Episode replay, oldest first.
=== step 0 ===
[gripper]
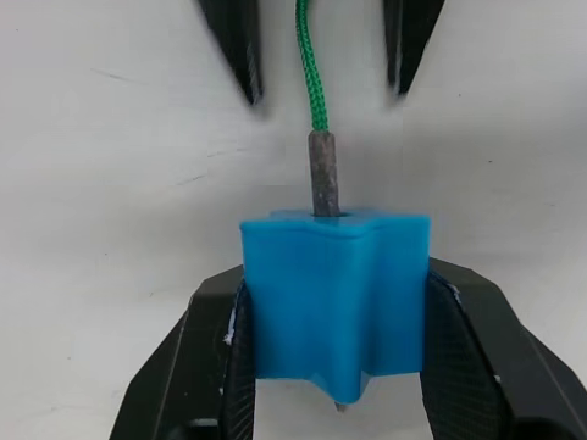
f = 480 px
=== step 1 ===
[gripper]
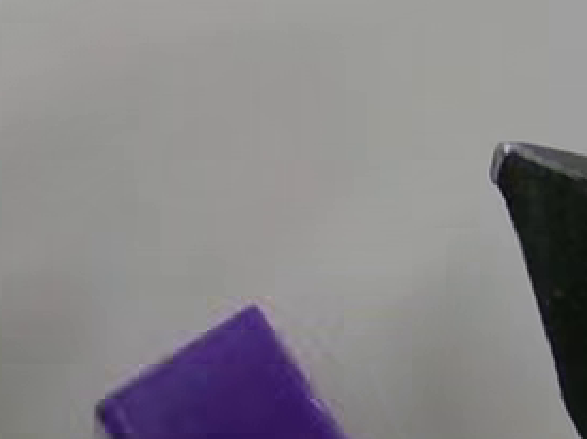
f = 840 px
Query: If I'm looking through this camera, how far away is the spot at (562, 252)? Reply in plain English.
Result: 10 cm, roughly.
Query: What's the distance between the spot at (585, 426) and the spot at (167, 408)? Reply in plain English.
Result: My estimate is 5 cm.
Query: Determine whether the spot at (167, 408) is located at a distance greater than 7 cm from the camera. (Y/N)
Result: Y
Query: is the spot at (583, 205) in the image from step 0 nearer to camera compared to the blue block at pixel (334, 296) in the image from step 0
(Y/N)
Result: N
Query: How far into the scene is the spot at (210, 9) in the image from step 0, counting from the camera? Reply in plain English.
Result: The spot at (210, 9) in the image from step 0 sits about 9 cm away.
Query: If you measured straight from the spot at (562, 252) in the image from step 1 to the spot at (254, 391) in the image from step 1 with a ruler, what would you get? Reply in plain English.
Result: Looks like 4 cm.
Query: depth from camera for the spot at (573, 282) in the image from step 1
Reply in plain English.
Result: 9 cm, roughly.
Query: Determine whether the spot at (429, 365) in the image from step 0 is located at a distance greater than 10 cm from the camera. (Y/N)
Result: N
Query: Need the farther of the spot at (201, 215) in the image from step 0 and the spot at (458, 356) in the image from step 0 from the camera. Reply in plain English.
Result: The spot at (201, 215) in the image from step 0 is more distant.
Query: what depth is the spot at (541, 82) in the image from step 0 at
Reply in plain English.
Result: 10 cm or so.
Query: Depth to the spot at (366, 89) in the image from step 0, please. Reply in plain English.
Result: Its depth is about 10 cm.
